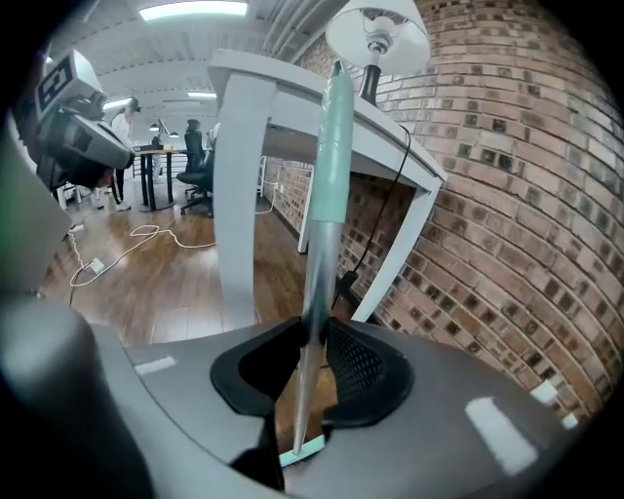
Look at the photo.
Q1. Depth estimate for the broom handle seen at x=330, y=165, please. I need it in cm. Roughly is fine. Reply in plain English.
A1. Approximately 8 centimetres.

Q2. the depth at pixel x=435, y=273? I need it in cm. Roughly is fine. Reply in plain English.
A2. It's roughly 43 centimetres from the lens.

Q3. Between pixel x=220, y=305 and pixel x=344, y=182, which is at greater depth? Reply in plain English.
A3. Pixel x=220, y=305, by depth.

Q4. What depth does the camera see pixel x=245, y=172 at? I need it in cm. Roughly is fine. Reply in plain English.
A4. It's 15 centimetres away.

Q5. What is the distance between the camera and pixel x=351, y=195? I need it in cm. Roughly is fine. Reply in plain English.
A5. Approximately 77 centimetres.

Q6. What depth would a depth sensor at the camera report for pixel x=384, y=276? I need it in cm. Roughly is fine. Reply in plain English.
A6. Maybe 52 centimetres.

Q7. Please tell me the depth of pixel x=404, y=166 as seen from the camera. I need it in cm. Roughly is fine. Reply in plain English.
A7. Roughly 25 centimetres.

